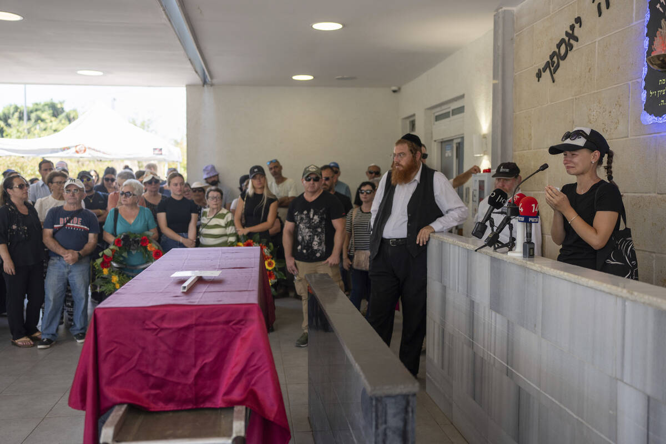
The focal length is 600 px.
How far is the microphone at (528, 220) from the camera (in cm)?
275.8
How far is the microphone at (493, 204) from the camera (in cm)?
312.1
